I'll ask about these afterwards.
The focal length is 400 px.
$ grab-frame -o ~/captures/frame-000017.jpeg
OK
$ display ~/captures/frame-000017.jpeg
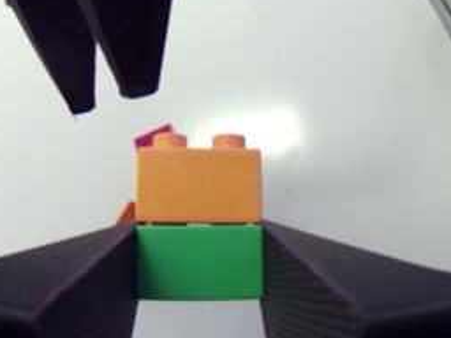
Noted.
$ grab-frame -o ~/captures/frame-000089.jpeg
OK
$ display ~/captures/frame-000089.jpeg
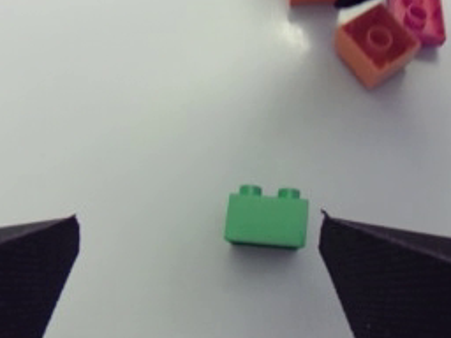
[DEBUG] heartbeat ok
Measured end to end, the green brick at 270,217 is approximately 3.2 cm.
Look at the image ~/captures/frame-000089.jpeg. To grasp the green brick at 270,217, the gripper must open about 1.9 cm.
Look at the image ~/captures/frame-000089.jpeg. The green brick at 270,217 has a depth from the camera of 14.9 cm.
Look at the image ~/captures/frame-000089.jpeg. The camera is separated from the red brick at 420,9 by 19.4 cm.
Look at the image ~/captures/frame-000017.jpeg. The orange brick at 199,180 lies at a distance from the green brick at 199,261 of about 2.1 cm.
